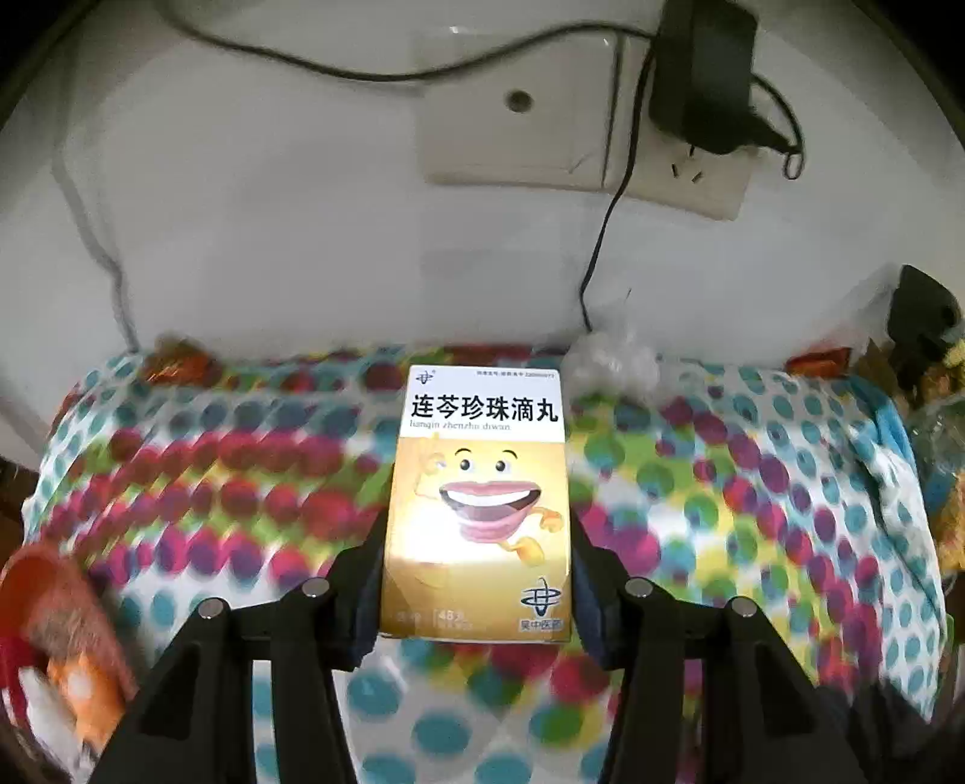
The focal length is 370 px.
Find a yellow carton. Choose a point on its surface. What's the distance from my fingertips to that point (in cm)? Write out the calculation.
Where the fingertips would meet: at (475, 512), depth ≈ 13.1 cm
Yellow carton: at (477, 537), depth ≈ 8.7 cm
Forward = object depth − fingertip depth = 8.7 − 13.1 = -4.4 cm
Right of the fingertips ≈ 0.0 cm
Down from the fingertips ≈ -0.5 cm
Straight-line distance = √(forward² + right² + down²) = √((-4.4)² + 0.0² + (-0.5)²) = 4.4 cm
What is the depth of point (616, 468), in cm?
18.9
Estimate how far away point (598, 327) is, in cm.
21.9
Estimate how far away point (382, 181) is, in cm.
15.0
